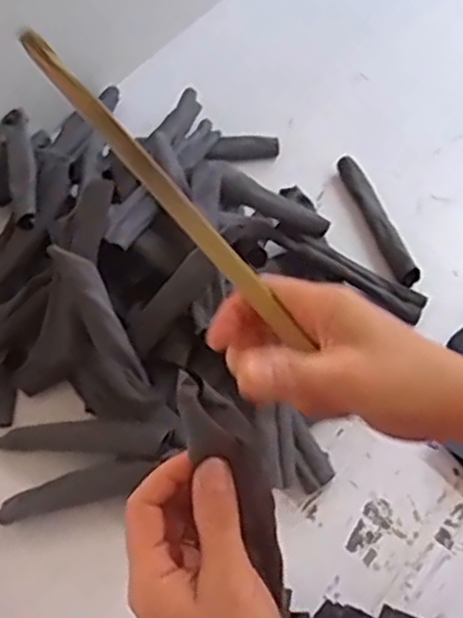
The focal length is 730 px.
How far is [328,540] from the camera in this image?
705 mm

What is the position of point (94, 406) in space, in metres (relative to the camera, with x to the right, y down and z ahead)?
(-0.142, 0.099, 0.761)

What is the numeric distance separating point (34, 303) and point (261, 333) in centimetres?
42.3

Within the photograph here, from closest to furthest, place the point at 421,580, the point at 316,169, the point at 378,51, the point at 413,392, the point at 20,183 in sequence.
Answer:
the point at 413,392
the point at 421,580
the point at 20,183
the point at 316,169
the point at 378,51

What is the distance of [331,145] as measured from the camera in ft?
3.098

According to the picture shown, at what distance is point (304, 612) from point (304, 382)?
0.386 m

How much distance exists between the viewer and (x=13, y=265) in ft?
2.654

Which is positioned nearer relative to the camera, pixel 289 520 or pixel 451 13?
pixel 289 520

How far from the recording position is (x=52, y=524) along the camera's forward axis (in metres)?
0.706

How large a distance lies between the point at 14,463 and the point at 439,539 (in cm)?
41.7

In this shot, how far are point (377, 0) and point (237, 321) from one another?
33.41 inches

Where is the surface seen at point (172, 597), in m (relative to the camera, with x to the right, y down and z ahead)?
(-0.028, 0.135, 0.352)

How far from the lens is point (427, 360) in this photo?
374 millimetres

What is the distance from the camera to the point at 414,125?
96.5cm

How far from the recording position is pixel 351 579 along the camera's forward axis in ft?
2.257

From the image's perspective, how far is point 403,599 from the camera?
67.9 cm

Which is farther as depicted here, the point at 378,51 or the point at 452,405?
the point at 378,51

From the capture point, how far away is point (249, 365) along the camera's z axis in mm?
350

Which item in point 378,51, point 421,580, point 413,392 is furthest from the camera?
point 378,51

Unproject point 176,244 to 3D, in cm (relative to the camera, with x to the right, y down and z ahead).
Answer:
(-5.8, -6.7, 75.6)

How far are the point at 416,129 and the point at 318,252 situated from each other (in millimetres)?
269

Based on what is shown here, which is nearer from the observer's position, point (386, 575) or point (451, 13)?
point (386, 575)

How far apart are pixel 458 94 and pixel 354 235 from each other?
299 mm
